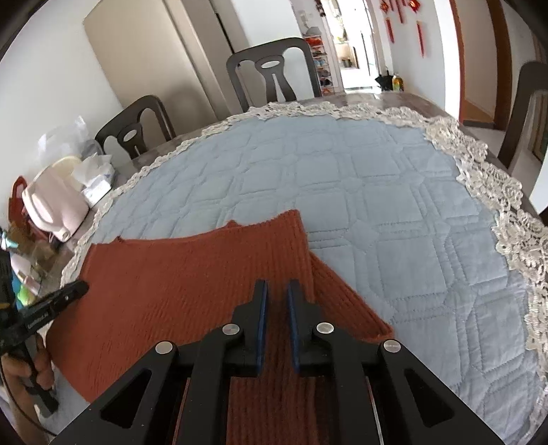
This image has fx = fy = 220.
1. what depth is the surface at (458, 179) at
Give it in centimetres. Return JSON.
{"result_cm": 15.1}
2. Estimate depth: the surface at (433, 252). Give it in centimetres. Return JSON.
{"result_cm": 12.1}
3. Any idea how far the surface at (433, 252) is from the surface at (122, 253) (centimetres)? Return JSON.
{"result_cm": 30.4}
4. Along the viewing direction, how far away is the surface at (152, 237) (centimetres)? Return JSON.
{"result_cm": 23.2}
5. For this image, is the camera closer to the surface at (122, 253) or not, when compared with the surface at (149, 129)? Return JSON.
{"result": true}
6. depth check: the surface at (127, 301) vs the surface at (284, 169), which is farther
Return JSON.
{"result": "surface at (284, 169)"}
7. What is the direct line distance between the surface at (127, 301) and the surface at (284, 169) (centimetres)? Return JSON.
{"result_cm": 21.1}
